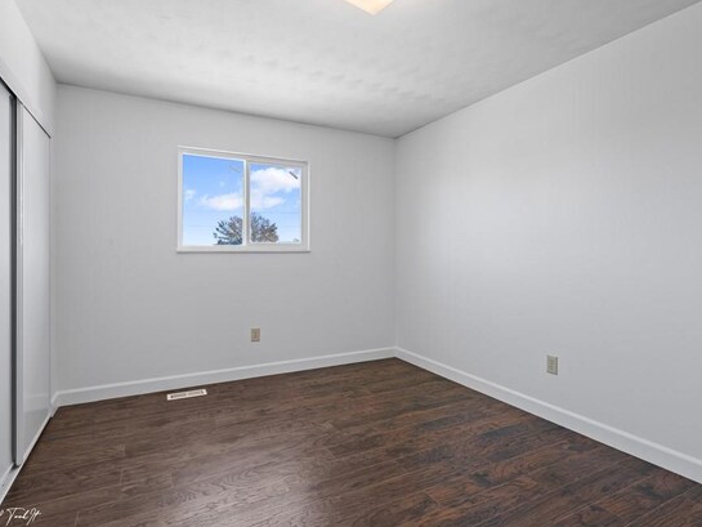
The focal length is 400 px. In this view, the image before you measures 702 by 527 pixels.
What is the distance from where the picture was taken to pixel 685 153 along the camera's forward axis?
201 cm

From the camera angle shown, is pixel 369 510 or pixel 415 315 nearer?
pixel 369 510

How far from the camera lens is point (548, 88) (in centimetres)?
272

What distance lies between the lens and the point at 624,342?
2.30 m

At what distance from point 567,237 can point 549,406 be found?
1.18m

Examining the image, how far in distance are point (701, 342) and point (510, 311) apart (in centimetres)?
120

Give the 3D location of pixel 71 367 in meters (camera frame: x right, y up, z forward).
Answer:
(-2.13, -0.80, 3.09)

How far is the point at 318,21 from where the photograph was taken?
7.18ft

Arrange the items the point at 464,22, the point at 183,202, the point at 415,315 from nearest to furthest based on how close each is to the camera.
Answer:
the point at 464,22, the point at 183,202, the point at 415,315

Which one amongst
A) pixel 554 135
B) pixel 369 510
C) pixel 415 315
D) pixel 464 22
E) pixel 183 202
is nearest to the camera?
pixel 369 510

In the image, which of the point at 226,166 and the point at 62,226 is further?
the point at 226,166

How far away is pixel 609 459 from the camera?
86.2 inches

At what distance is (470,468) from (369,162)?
3.12 meters

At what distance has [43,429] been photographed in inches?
103

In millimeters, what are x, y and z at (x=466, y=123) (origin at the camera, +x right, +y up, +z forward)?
(1021, 1234, 3442)

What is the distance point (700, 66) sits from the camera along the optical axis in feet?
6.40

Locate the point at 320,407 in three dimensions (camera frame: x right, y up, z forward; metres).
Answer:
(-0.23, -1.09, 2.99)

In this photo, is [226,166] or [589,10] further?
[226,166]

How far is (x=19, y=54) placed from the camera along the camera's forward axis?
84.4 inches

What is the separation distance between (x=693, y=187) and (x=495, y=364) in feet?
5.89

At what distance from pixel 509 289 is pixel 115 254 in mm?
3128

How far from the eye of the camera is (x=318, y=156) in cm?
401

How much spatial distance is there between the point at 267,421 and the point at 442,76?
2.74 m
